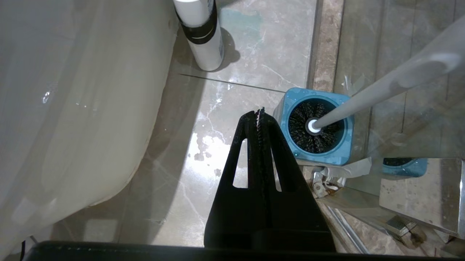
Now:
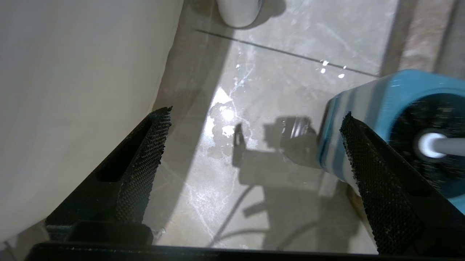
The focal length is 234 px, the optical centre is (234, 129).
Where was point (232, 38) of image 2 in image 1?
[206, 78]
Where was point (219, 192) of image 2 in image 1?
[204, 185]
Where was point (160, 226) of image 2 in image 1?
[162, 216]
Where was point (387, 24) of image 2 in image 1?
[306, 62]
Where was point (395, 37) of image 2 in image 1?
[310, 70]
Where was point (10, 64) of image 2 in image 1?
[91, 98]
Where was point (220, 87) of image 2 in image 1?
[200, 111]
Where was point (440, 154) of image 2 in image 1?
[317, 130]
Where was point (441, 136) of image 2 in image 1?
[316, 120]
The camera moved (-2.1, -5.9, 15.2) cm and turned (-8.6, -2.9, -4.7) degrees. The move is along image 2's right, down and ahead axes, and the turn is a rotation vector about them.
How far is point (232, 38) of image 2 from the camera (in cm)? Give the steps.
In image 1: (206, 78)
Lens distortion: small
With the camera's turn undone = (206, 78) rotated by (8.6, 2.9, 4.7) degrees = (223, 38)
Parallax in x = 223 − 232 = -9 px, too small to triangulate
Estimated depth ≈ 36.2 cm
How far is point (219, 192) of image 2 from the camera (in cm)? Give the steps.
In image 1: (204, 185)
Lens distortion: small
With the camera's turn undone = (204, 185) rotated by (8.6, 2.9, 4.7) degrees = (214, 147)
Parallax in y = 147 − 192 = -45 px
Pixels from centre = 147 − 129 = 18 px
Depth = (focal length × move down − pixels from centre × move ahead) ÷ parallax = (234 × (-5.9) − 18 × 15.2) ÷ (-45) = (-1380.6 − 273.6) ÷ (-45) = -1654.2 ÷ (-45) = 36.8 cm
